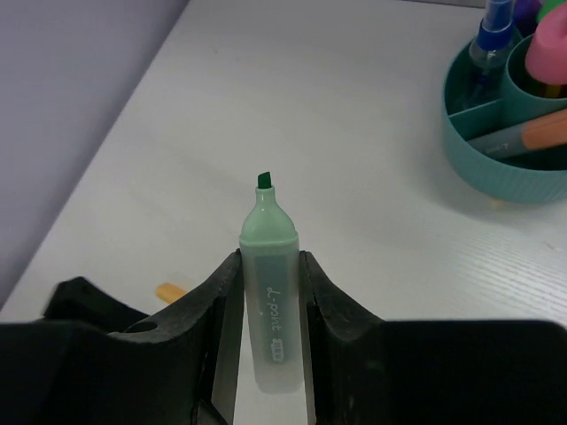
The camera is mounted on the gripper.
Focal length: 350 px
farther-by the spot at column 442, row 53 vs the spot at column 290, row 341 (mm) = 255
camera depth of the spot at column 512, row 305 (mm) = 307
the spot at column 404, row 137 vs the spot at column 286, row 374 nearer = spot at column 286, row 374
